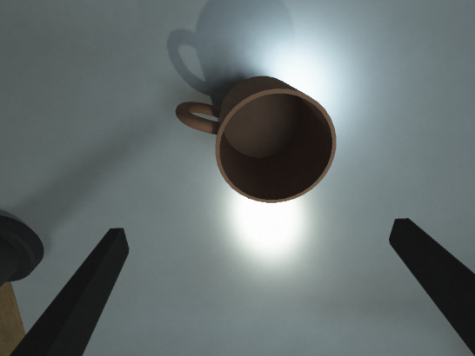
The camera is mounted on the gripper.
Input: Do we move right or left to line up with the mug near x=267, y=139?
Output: Right
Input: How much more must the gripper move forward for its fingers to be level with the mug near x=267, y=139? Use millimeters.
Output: 188 millimeters
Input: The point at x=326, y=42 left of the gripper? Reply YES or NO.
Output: NO
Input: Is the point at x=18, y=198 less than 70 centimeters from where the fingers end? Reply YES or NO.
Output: YES
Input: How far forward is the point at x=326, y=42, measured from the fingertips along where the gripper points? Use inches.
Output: 7.7 inches
